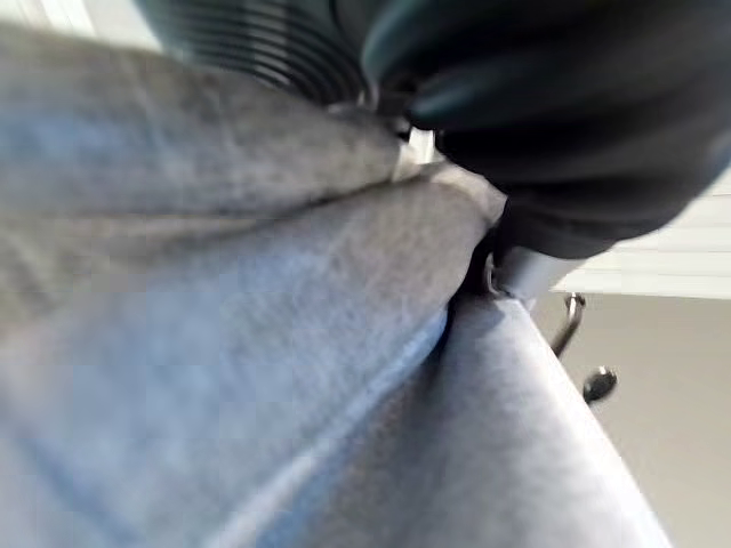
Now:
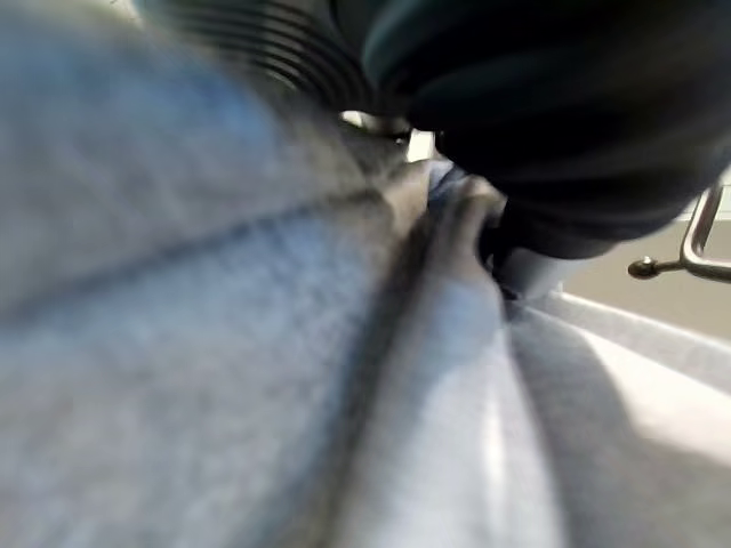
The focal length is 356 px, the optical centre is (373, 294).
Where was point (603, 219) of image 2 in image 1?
on the gripper
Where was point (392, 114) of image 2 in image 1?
on the gripper
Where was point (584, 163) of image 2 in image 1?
on the gripper
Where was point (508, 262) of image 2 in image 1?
on the gripper
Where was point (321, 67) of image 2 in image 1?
on the gripper
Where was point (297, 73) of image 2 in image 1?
on the gripper
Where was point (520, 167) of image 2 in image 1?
on the gripper
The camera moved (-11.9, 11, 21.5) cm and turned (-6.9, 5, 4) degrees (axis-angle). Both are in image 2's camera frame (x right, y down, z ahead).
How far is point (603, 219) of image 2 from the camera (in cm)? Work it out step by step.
Same point in image 1: it moves with the camera, so can't triangulate
Depth ~ 6.2 cm
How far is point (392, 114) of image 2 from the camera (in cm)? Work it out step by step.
Same point in image 1: it moves with the camera, so can't triangulate
Depth ~ 7.1 cm
